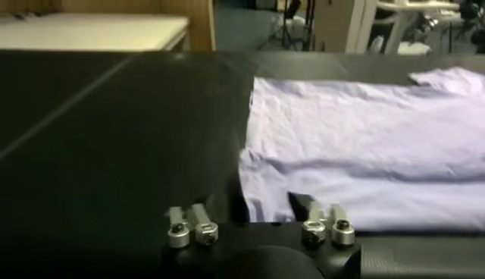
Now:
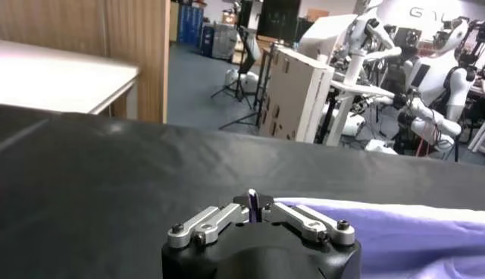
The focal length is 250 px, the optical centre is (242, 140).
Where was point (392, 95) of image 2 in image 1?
[457, 7]
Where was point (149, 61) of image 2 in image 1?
[196, 10]
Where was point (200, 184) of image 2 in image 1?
[244, 81]
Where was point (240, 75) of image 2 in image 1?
[286, 21]
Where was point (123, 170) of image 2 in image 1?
[190, 77]
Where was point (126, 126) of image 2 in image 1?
[185, 54]
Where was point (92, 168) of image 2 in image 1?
[169, 77]
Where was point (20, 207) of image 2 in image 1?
[134, 96]
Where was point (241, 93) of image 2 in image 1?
[288, 40]
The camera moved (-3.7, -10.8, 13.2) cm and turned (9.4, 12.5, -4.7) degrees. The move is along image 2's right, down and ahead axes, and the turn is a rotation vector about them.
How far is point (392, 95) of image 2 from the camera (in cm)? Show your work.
Match in image 1: (457, 7)
Lens distortion: small
Without the rotation = (457, 7) rotated by (-9.4, -12.5, 4.7) degrees = (373, 82)
Parallax in x = 373 - 392 = -19 px
Pixels from centre = 373 - 242 = 131 px
Depth = (focal length * move right - pixels from centre * move ahead) / parallax = (250 * (-3.7) - 131 * 13.2) / (-19) = (-925 - 1729.2) / (-19) = -2654.2 / (-19) = 139.7 cm
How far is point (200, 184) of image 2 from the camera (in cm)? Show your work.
Match in image 1: (244, 81)
Lens distortion: small
Without the rotation = (244, 81) rotated by (-9.4, -12.5, 4.7) degrees = (192, 121)
Parallax in y = 121 - 184 = -63 px
Pixels from centre = 121 - 140 = -19 px
Depth = (focal length * move down - pixels from centre * move ahead) / parallax = (250 * (-10.8) - (-19) * 13.2) / (-63) = (-2700 - (-250.8)) / (-63) = -2449.2 / (-63) = 38.9 cm
